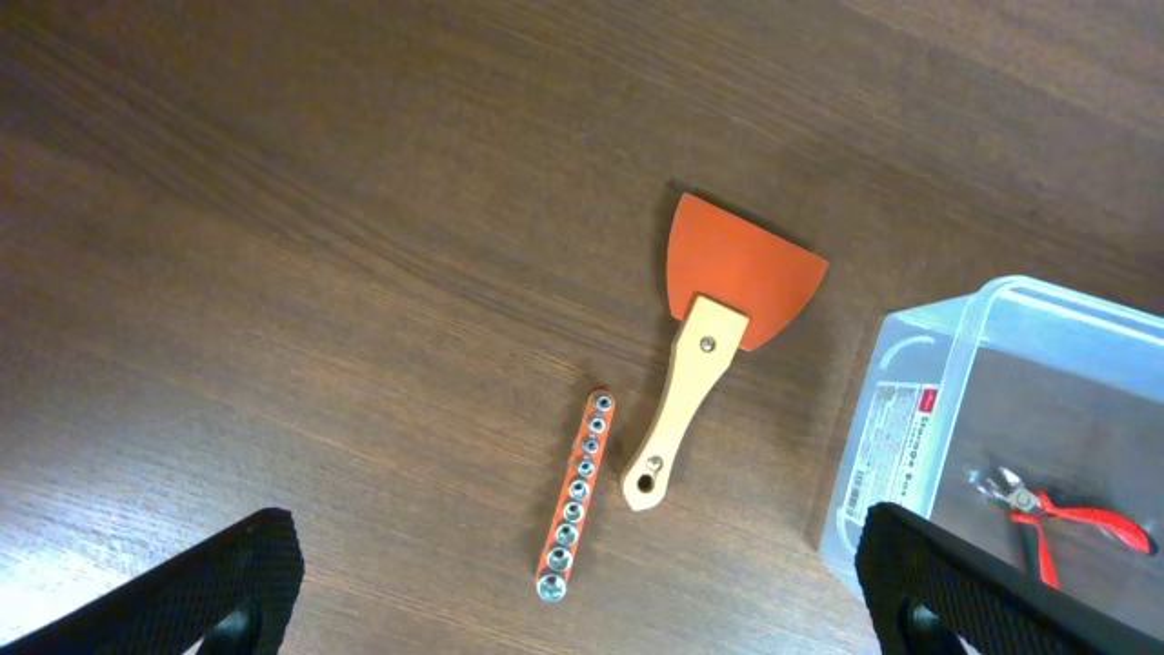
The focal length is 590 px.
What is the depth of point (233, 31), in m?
0.351
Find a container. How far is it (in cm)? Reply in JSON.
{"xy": [1015, 372], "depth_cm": 37.6}
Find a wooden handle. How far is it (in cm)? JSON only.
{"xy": [713, 328], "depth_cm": 34.8}
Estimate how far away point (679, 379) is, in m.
0.346
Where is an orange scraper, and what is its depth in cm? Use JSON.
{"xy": [741, 275], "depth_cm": 35.2}
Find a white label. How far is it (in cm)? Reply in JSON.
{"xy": [892, 464], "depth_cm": 30.3}
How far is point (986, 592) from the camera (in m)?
0.066
